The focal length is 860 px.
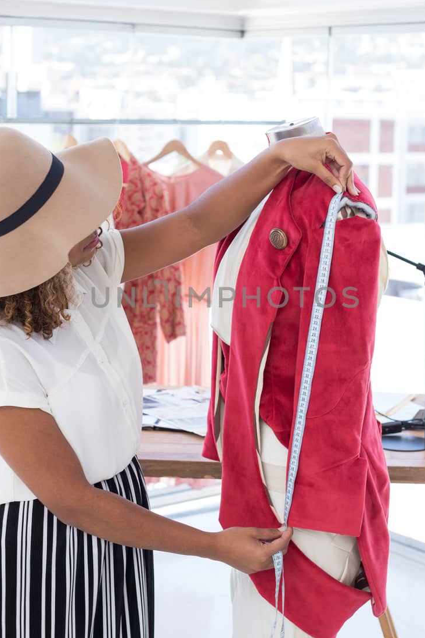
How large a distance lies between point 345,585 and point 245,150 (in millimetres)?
2591

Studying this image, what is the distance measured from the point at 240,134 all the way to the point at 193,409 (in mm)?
1972

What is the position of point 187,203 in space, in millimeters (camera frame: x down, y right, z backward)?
(-448, -98, -3328)

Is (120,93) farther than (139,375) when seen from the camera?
Yes

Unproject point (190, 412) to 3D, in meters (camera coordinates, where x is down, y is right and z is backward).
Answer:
(0.24, -0.06, -2.27)

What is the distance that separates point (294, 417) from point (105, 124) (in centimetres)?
181

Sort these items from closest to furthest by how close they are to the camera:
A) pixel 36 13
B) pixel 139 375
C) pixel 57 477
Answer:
1. pixel 57 477
2. pixel 139 375
3. pixel 36 13

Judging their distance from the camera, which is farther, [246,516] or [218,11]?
[218,11]

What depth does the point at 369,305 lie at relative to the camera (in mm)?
1467

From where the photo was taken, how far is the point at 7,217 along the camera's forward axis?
1.42m

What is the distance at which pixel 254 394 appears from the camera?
155 cm

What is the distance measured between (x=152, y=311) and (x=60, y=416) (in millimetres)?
1911

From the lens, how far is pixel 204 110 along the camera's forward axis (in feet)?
13.4

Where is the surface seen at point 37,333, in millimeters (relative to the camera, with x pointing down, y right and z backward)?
(25, -305, -1509)

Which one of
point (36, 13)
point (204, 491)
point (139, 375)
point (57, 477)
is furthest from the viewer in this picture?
point (204, 491)

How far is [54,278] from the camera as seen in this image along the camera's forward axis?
1.51 m

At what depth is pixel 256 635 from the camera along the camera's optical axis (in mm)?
1694

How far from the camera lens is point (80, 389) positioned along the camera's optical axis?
152cm

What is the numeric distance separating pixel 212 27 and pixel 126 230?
93.7 inches

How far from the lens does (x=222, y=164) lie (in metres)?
3.39

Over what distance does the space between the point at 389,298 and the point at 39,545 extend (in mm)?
2500

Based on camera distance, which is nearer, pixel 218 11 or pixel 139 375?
pixel 139 375

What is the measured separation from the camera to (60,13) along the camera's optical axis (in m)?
3.50
